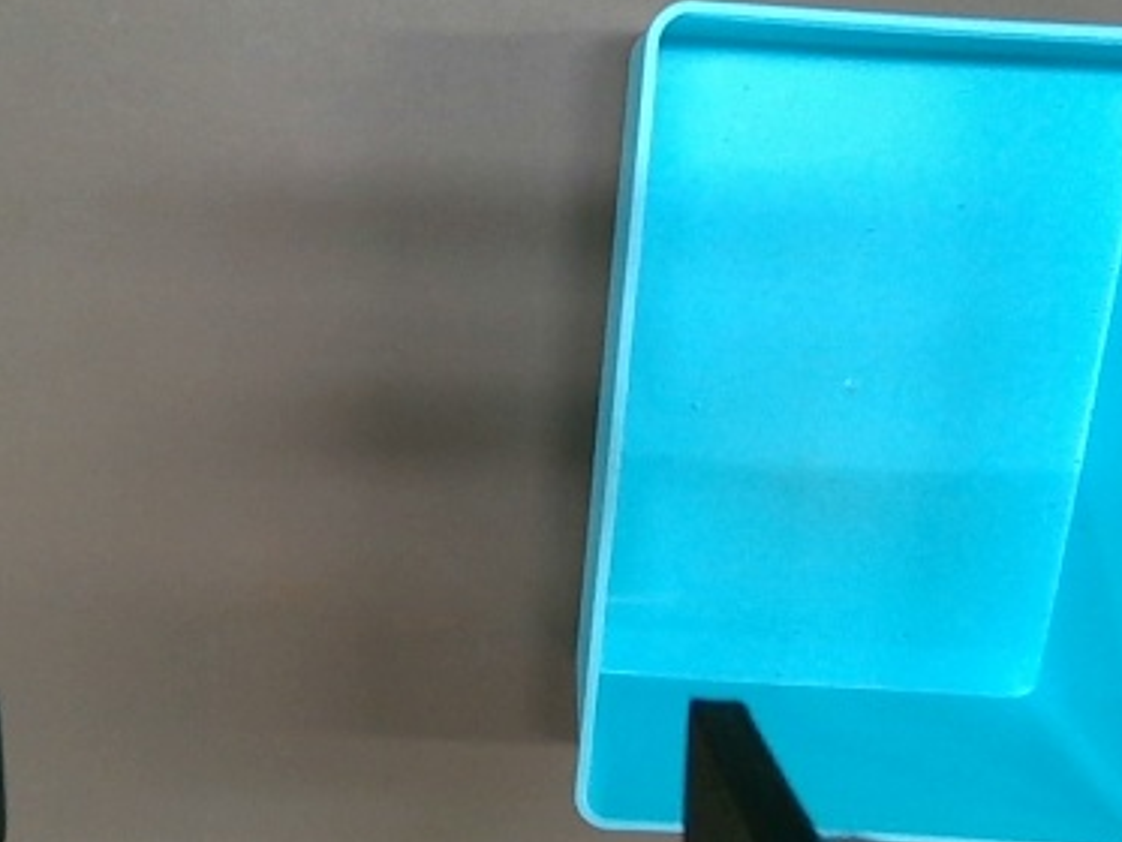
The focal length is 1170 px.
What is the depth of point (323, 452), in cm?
53.7
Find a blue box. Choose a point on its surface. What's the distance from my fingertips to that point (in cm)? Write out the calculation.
Where the fingertips would meet: at (354, 729), depth ~ 16.4 cm
Blue box: at (961, 284), depth ~ 51.5 cm
Ahead = object depth - fingertip depth = 51.5 - 16.4 = 35.1 cm
Right of the fingertips ~ 24.6 cm
Down from the fingertips ~ -6.9 cm
Total distance = sqrt(ahead**2 + right**2 + down**2) = sqrt(35.1**2 + 24.6**2 + (-6.9)**2) = 43.4 cm
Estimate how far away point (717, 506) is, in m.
0.539
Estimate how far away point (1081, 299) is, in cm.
51.6
